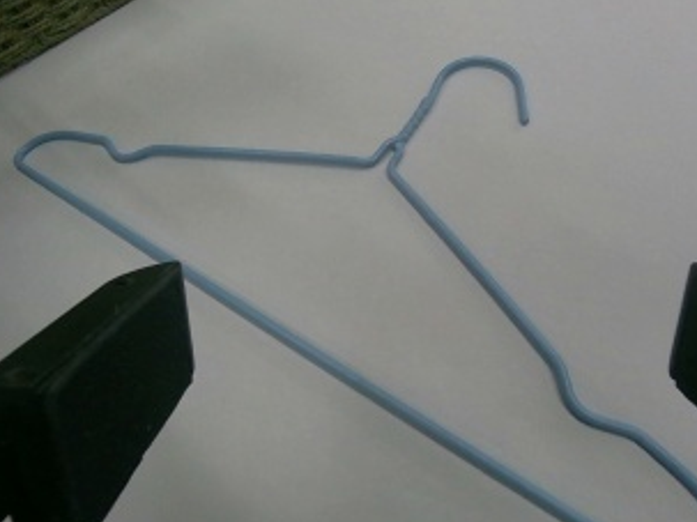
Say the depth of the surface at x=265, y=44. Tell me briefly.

Estimated at 0.329 metres.

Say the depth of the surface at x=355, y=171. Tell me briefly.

Estimated at 0.266 metres.

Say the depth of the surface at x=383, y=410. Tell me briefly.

Estimated at 0.205 metres.

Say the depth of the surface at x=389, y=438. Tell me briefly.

Estimated at 0.199 metres.

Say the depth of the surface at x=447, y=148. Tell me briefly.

Estimated at 0.265 metres.

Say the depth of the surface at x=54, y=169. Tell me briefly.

Estimated at 0.301 metres.

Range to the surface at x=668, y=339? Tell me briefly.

Maybe 0.198 metres.

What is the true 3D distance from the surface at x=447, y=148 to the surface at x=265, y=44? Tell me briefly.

~0.149 metres

